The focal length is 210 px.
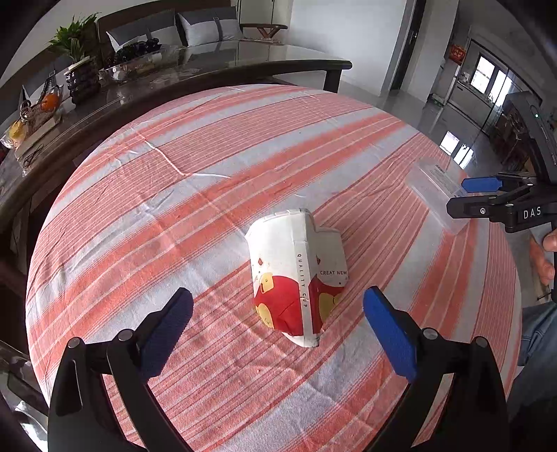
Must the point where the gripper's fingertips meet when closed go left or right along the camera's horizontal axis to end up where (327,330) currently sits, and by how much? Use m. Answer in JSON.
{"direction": "right", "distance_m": 0.032}

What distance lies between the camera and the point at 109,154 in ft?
0.687

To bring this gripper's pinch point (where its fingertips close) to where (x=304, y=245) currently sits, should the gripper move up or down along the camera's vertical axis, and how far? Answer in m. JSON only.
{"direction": "up", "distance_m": 0.027}

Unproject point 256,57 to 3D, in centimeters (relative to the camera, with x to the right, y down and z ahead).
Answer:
(-5.8, -48.1, 43.7)

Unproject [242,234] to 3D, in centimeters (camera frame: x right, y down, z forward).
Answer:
(-2.6, 0.1, 15.9)

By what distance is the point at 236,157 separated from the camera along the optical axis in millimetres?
212

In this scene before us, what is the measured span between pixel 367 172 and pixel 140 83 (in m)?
0.507

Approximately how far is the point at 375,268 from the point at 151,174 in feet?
0.754

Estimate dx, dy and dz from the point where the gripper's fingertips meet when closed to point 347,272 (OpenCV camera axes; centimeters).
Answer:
(4.9, -0.7, 1.3)

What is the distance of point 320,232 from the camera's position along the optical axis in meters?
0.158

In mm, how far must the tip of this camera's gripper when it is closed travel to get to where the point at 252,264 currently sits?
23

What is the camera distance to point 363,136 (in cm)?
27.0

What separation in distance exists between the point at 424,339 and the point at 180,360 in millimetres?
129

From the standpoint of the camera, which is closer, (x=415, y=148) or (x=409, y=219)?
(x=409, y=219)

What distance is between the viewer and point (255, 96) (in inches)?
12.47

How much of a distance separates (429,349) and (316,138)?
252mm

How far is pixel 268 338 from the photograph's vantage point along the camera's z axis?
118mm

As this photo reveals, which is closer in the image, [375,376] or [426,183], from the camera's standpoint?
[375,376]

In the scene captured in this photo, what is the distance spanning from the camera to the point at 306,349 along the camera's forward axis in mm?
116

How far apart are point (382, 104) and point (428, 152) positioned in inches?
80.62

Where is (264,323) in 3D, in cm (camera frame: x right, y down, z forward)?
(-0.9, 5.6, 12.3)

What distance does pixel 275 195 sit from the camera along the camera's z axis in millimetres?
184

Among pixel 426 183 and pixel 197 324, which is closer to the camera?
pixel 197 324

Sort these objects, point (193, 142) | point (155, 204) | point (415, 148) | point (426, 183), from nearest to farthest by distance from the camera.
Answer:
point (155, 204), point (426, 183), point (193, 142), point (415, 148)

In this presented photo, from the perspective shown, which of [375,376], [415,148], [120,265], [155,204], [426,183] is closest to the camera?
[375,376]

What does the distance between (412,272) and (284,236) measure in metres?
0.115

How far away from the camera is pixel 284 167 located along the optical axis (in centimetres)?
20.8
